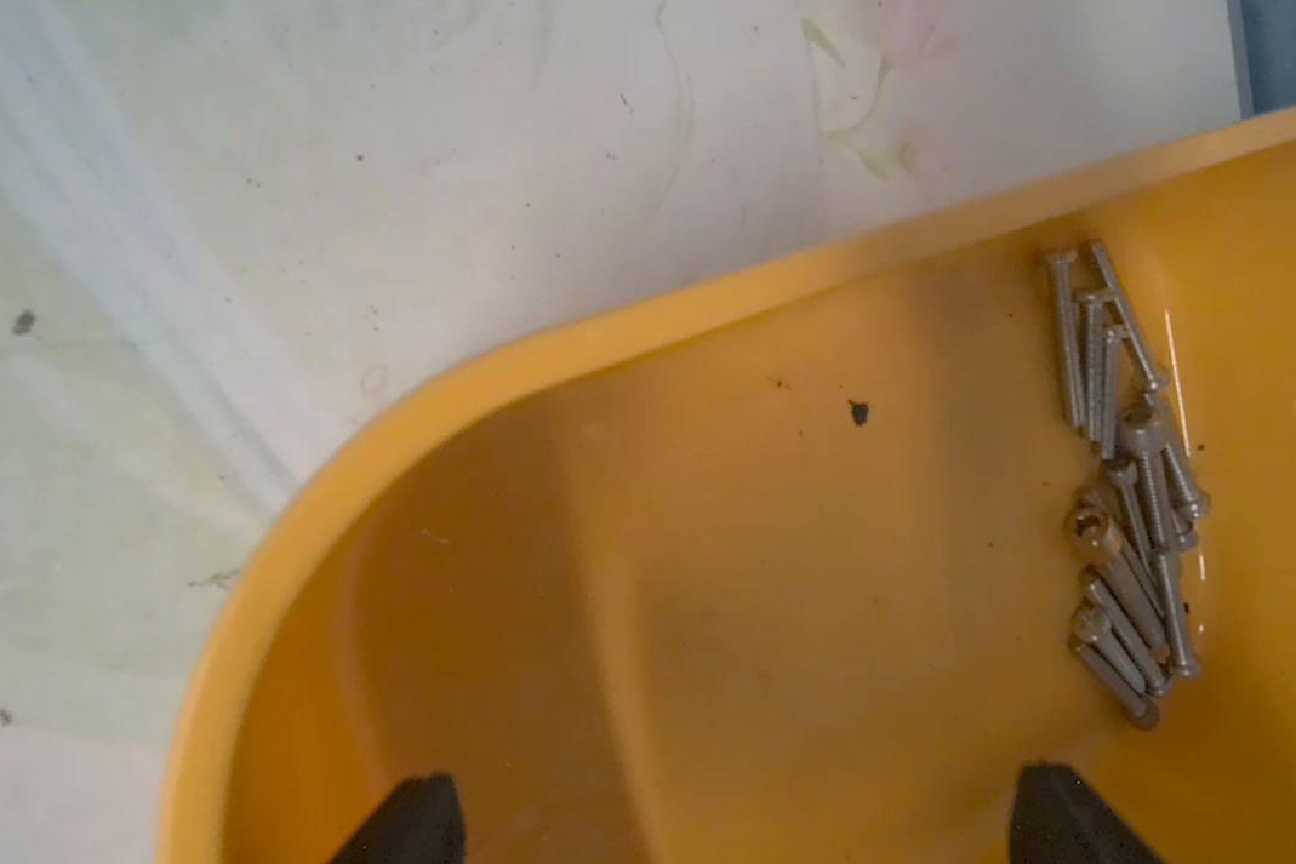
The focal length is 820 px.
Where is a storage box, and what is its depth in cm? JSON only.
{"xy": [799, 654], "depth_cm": 18.7}
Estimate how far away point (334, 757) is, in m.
0.14
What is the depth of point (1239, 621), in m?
0.23
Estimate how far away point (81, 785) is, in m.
0.13
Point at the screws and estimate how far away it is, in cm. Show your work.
Position in the image: (1131, 491)
Endpoints: (1121, 283), (1148, 726)
Span in pixels = √((1148 - 1121)² + (726 - 283)²) = 444 px
Real span ≈ 11.7 cm
Distance = focal length · real span / span in pixels = 820 · 11.7 / 444 = 21.6 cm
